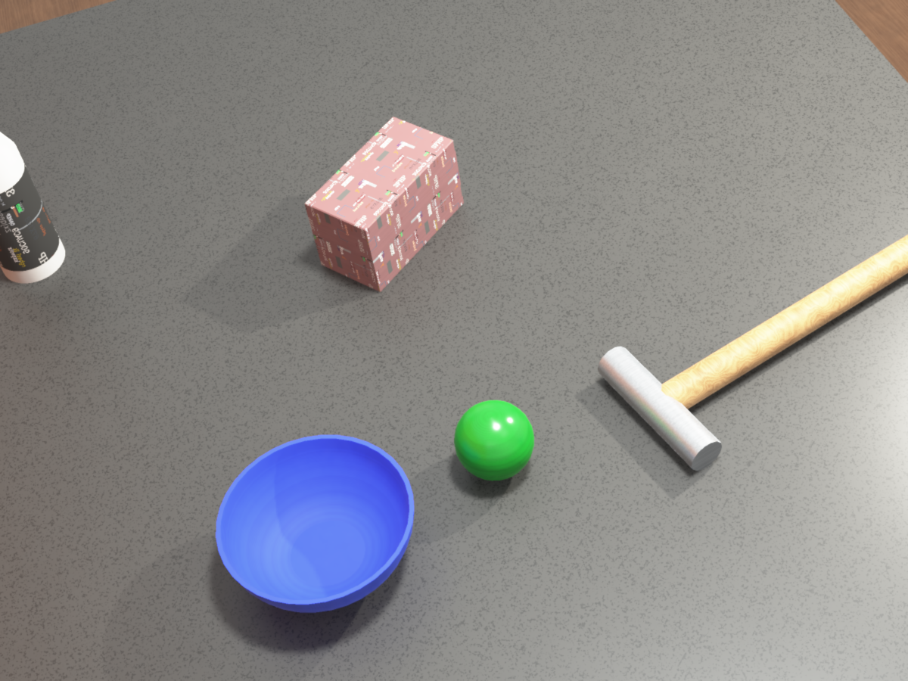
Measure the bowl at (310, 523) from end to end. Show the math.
True size: about 13.3 cm
Opposite edges: (216, 523), (412, 523)
Size in pixels = 412 - 216 = 196 px
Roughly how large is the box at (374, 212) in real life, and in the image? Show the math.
True size: about 14.3 cm
Opposite edges: (325, 265), (445, 137)
Size in pixels = sqrt((445 - 325)^2 + (265 - 137)^2) = 175 px
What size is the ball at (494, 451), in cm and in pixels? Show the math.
True size: about 5.5 cm
Opposite edges: (494, 400), (494, 480)
Size in pixels = 480 - 400 = 80 px
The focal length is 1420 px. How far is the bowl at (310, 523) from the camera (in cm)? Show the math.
Depth = focal length * true size / size in pixels = 1420 * 13.3 / 196 = 96.4 cm
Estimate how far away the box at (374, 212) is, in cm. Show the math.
Depth = focal length * true size / size in pixels = 1420 * 14.3 / 175 = 116.0 cm
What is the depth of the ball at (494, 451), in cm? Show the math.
Depth = focal length * true size / size in pixels = 1420 * 5.5 / 80 = 97.6 cm
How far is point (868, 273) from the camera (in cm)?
106.8
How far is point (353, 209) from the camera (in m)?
1.113
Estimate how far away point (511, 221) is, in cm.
118.5
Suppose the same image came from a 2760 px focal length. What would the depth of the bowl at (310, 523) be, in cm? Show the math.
Depth = focal length * true size / size in pixels = 2760 * 13.3 / 196 = 187.3 cm
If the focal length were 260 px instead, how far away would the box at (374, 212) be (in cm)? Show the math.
Depth = focal length * true size / size in pixels = 260 * 14.3 / 175 = 21.2 cm
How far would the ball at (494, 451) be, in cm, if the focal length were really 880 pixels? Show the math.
Depth = focal length * true size / size in pixels = 880 * 5.5 / 80 = 60.5 cm
